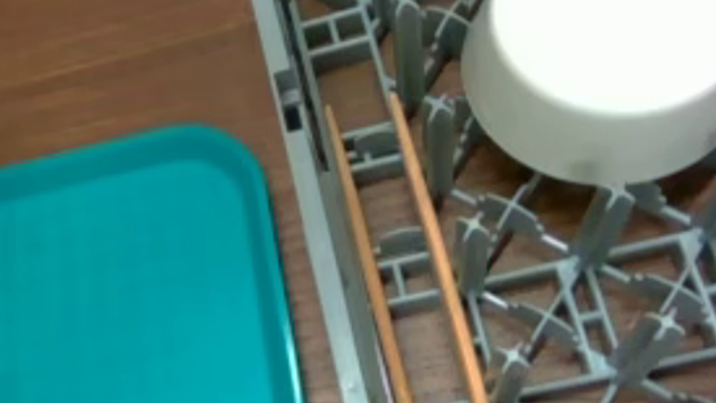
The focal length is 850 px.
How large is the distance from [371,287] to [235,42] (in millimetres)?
177

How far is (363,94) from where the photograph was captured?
0.459 metres

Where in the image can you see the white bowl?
(613,40)

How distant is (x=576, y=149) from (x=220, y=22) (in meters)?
0.229

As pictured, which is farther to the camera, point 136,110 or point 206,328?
point 136,110

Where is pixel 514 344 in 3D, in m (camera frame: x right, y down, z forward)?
(0.069, 0.066, 0.399)

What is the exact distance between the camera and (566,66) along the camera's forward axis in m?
0.356

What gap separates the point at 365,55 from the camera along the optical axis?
464 mm

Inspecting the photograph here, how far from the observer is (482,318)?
400 mm

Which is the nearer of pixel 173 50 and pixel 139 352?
pixel 139 352

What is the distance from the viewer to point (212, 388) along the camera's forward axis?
406 millimetres

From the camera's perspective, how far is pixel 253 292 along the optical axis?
16.69 inches

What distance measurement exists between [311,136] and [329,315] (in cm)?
8.1

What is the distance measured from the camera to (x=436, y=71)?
0.445 meters

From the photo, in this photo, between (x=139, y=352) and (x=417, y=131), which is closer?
(x=139, y=352)

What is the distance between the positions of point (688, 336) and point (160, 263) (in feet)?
0.818

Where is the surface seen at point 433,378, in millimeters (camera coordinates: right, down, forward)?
(33, 82, 398)

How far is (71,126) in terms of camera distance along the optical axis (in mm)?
480
